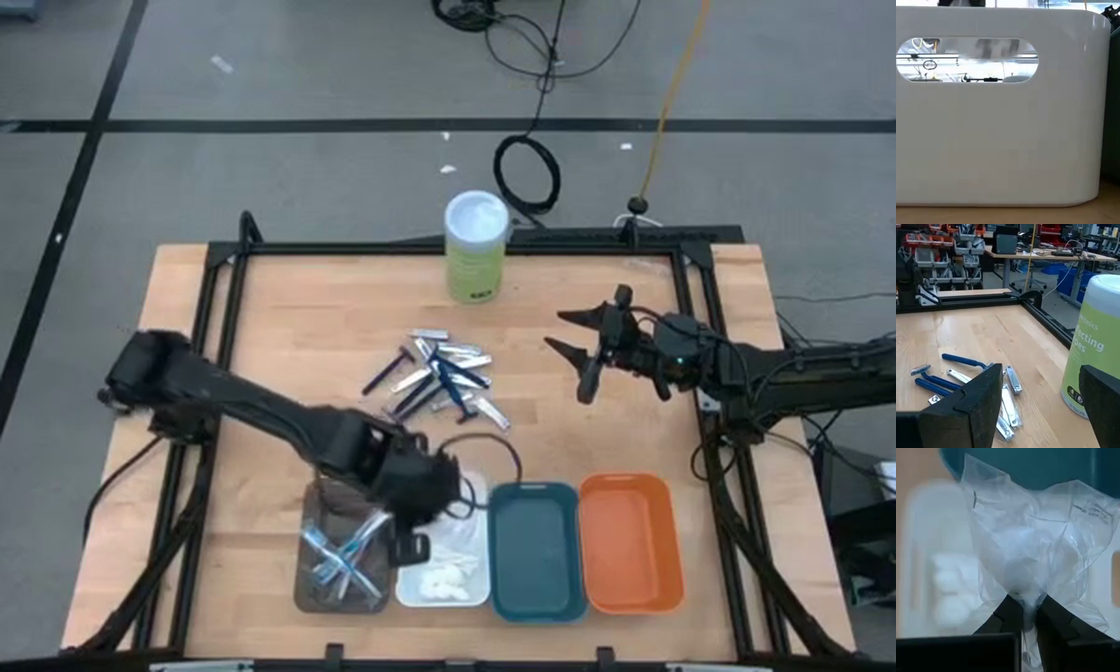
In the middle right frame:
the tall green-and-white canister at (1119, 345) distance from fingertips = 0.18 meters.
